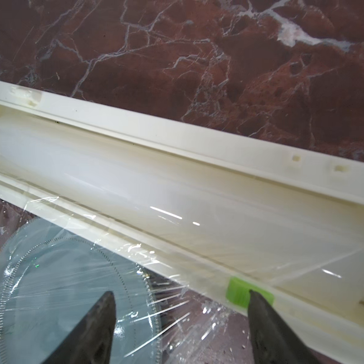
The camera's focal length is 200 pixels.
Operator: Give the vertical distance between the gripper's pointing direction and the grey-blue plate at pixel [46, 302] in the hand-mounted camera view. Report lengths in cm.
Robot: 11.5 centimeters down.
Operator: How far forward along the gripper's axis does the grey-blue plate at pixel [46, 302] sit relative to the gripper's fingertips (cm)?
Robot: 7.8 centimeters.
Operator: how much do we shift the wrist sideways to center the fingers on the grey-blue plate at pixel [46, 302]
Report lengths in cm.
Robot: 14.4 centimeters left.
